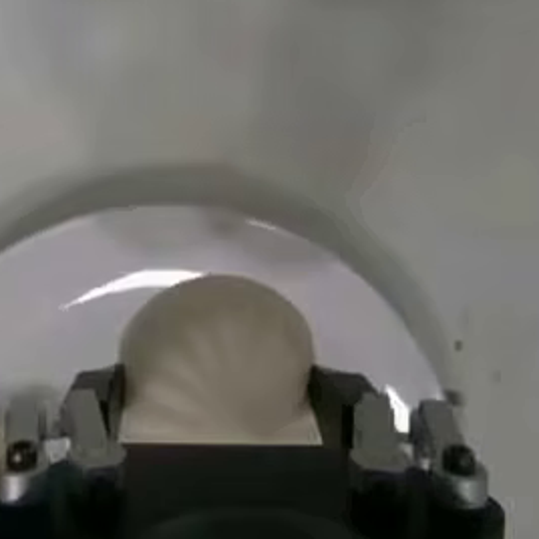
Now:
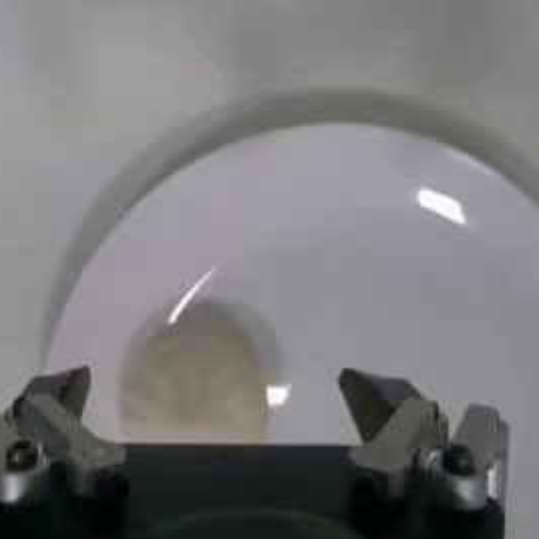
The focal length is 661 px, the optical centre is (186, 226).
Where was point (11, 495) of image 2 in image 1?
on the gripper
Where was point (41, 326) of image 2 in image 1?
out of view
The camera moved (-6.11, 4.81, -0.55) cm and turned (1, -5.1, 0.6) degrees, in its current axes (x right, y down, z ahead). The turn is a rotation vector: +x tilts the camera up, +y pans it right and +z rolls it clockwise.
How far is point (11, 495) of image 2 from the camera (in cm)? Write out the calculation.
In image 1: it moves with the camera, so can't triangulate
Depth ≈ 13.9 cm
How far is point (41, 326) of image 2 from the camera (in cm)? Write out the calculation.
In image 1: out of view, so can't triangulate
Depth ≈ 36.8 cm
